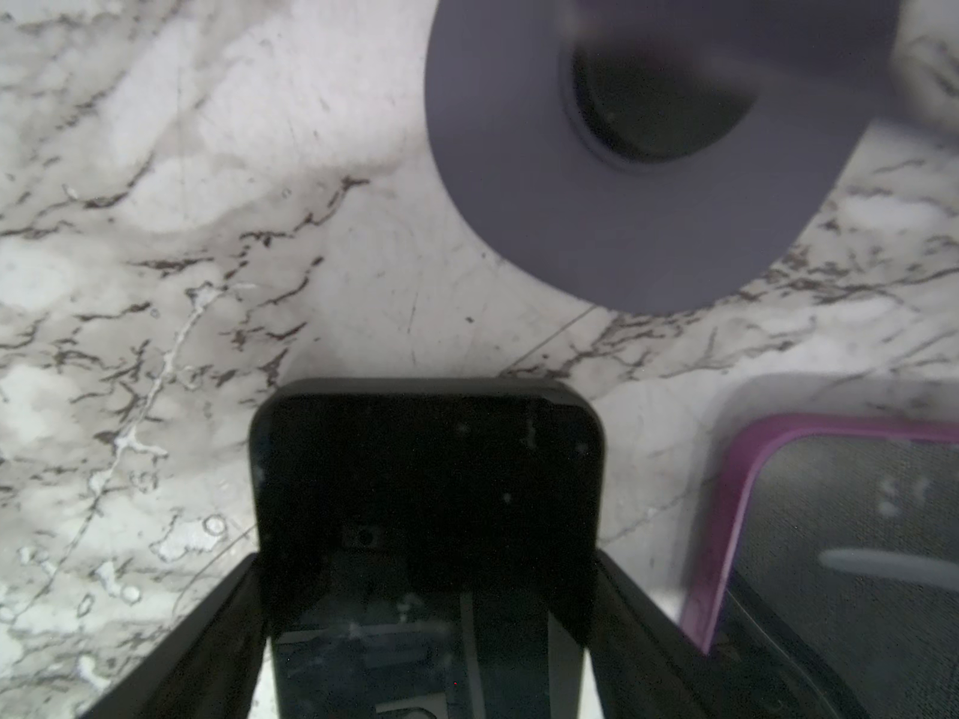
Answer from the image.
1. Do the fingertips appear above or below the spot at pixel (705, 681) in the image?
In the image, the fingertips are above the spot at pixel (705, 681).
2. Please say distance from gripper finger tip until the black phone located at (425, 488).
0.032 metres in a straight line.
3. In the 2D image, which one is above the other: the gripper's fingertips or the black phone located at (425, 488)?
The black phone located at (425, 488) appears above the gripper's fingertips in the 2D image.
